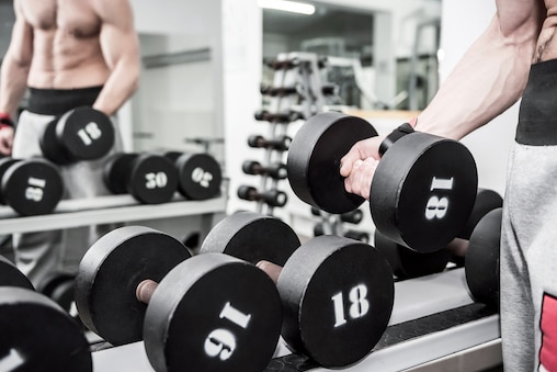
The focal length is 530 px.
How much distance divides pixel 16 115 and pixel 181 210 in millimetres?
962

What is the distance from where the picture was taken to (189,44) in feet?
11.8

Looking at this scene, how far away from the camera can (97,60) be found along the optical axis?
93.0 inches

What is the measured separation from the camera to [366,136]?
1.03 meters

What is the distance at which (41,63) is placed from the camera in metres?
2.33

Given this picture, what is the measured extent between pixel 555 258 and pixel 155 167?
183cm

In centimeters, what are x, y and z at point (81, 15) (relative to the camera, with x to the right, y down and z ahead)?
(-85, -73, 229)

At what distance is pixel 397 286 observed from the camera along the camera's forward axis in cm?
111

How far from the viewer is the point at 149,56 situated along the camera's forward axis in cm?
334

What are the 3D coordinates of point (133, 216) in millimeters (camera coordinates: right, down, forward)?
(-609, 129, 2213)

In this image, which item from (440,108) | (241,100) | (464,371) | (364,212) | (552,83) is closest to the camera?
(552,83)

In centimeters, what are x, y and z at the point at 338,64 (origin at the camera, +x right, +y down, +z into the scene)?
(55, -112, 487)

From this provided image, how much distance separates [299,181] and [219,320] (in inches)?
14.7

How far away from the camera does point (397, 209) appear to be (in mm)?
786

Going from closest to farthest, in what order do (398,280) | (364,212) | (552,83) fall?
(552,83), (398,280), (364,212)

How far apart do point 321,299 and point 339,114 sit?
376mm

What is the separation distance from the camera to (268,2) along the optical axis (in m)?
5.78

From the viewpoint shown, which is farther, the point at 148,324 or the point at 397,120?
the point at 397,120

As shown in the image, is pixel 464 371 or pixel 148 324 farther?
pixel 464 371

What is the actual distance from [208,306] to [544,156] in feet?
1.53

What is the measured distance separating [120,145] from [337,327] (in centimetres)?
190

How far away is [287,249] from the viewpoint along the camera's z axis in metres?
0.97

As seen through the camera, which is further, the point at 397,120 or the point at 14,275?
the point at 397,120
